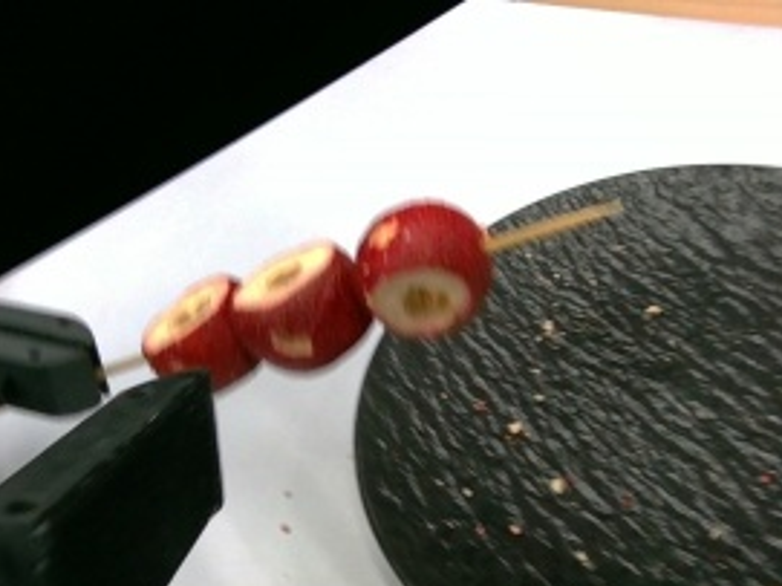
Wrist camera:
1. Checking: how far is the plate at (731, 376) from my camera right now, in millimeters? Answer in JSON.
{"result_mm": 200}
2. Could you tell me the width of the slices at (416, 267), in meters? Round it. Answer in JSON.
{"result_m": 0.03}
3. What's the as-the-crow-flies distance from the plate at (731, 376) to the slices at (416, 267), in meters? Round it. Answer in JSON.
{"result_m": 0.12}
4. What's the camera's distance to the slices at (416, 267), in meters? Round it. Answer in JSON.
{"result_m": 0.13}
